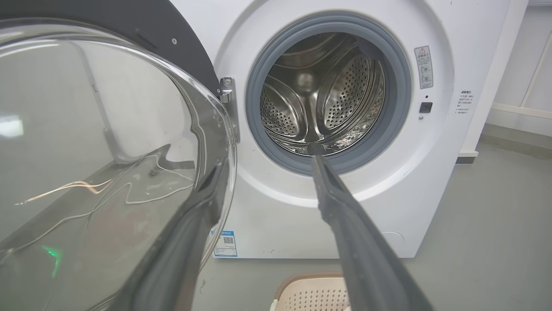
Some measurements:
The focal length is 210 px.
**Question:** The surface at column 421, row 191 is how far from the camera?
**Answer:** Around 504 millimetres.

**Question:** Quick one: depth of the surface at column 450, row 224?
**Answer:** Around 757 millimetres.

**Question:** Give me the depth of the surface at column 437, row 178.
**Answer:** Around 487 millimetres.

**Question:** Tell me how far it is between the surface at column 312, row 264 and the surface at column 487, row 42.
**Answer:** Around 661 millimetres.

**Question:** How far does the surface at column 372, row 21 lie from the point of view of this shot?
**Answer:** Around 372 millimetres.

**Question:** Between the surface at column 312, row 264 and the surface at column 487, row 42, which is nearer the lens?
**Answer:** The surface at column 487, row 42.

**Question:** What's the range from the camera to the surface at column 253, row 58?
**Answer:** Around 410 millimetres.

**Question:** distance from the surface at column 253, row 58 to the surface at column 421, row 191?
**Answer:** Around 495 millimetres.

